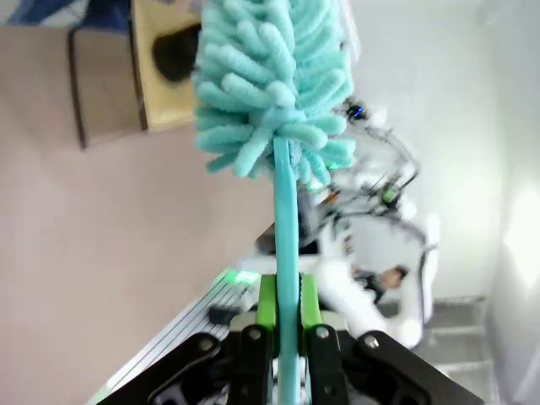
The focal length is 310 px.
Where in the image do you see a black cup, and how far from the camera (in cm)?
(175, 51), 35.0 cm

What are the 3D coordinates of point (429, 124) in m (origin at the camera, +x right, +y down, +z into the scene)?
(1.733, -0.904, 2.946)

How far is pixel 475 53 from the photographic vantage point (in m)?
2.469

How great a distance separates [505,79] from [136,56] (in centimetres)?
323.8

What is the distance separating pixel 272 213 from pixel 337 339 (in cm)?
99.3

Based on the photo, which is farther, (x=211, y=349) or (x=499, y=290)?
(x=499, y=290)

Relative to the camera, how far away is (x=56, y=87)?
14.16 inches

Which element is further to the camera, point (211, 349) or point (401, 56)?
point (401, 56)

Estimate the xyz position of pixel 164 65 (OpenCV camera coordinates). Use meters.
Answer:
(-0.140, -0.188, 0.360)

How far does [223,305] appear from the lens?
97.4 centimetres

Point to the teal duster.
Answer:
(270, 84)

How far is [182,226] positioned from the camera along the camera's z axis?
0.652m

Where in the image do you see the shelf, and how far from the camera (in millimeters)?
[164,93], 380 millimeters

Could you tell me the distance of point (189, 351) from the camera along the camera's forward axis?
0.094 m

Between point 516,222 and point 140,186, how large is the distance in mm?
3184

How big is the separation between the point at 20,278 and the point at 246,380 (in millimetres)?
404

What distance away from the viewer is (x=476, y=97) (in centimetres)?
262.5

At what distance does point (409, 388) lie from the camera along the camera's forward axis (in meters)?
0.077

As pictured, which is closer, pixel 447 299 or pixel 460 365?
pixel 460 365

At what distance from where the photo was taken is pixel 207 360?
0.306 ft
